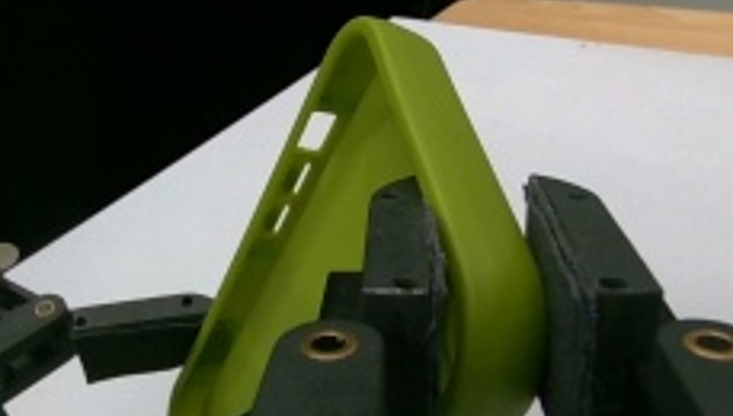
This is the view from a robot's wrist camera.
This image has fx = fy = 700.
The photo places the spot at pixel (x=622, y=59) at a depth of 0.433 metres.
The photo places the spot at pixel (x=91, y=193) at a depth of 1.131 metres.
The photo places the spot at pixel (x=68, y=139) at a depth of 1.083 metres.
